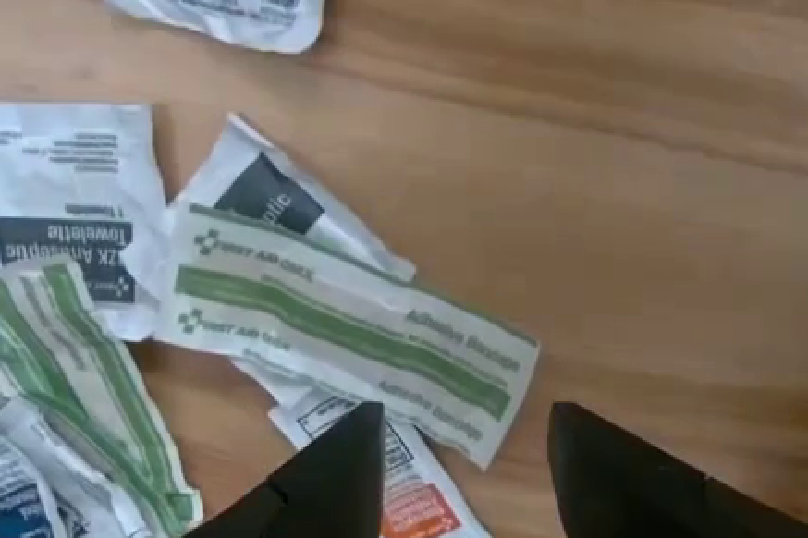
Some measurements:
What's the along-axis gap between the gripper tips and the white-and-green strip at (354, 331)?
approximately 1.7 in
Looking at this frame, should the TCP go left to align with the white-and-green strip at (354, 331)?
yes
